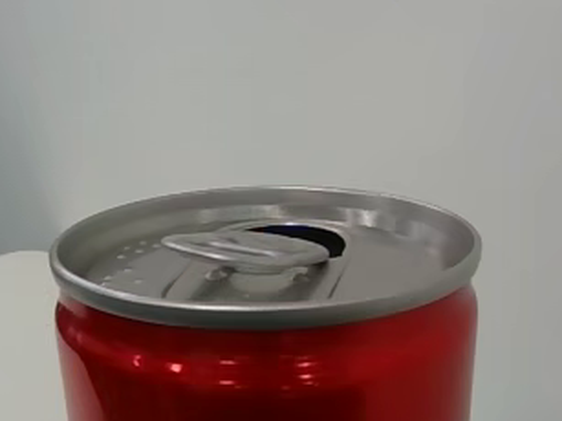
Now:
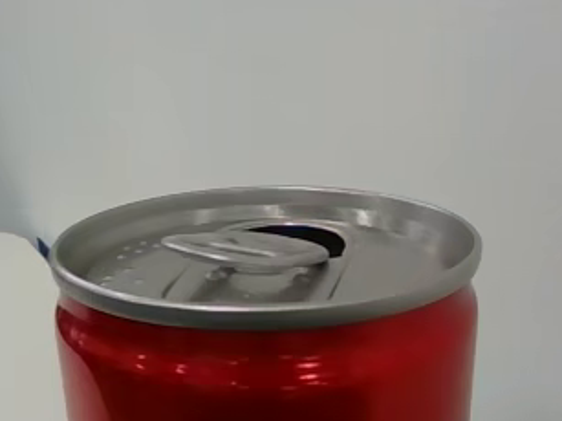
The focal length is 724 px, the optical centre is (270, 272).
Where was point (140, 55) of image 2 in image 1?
[180, 99]
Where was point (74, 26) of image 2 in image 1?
[119, 64]
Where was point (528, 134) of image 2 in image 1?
[544, 216]
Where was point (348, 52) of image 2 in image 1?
[379, 120]
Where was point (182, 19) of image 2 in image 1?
[222, 70]
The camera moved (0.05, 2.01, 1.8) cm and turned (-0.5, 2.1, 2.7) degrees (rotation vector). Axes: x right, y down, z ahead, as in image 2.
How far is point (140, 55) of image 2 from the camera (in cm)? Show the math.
Match in image 1: (180, 99)
Lens distortion: small
Without the rotation = (180, 99) rotated by (0.5, -2.1, -2.7) degrees = (144, 96)
Shift in y = 96 - 55 = 41 px
Pixels from centre = 96 - 272 = -176 px
Depth = (focal length · move down - pixels from centre · move ahead) / shift = (724 · 2.01 - (-176) · 1.8) / 41 = (1455.24 - (-316.8)) / 41 = 1772.04 / 41 = 43.2 cm
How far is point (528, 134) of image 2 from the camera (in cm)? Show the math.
Match in image 1: (544, 216)
Lens distortion: small
Without the rotation = (544, 216) rotated by (0.5, -2.1, -2.7) degrees = (511, 198)
Shift in y = 198 - 134 = 64 px
Pixels from centre = 198 - 272 = -74 px
Depth = (focal length · move down - pixels from centre · move ahead) / shift = (724 · 2.01 - (-74) · 1.8) / 64 = (1455.24 - (-133.2)) / 64 = 1588.44 / 64 = 24.8 cm
